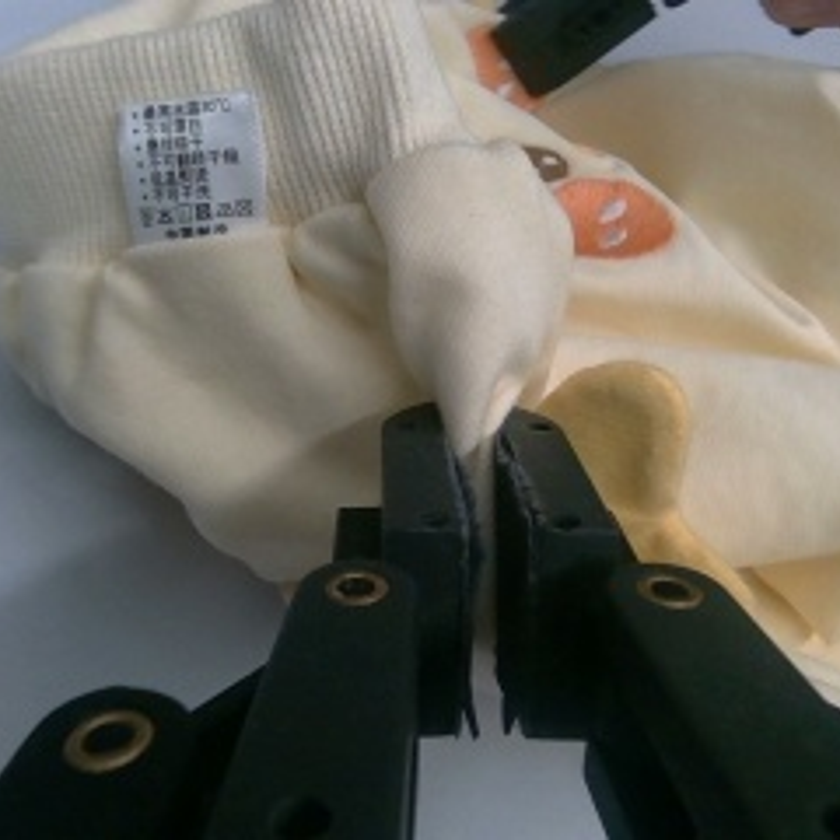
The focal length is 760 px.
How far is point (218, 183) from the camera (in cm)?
11.1
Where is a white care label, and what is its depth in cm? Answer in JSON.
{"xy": [190, 138], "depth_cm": 10.9}
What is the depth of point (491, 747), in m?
0.144
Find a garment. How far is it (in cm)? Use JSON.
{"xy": [498, 250], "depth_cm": 10.1}
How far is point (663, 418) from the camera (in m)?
0.108
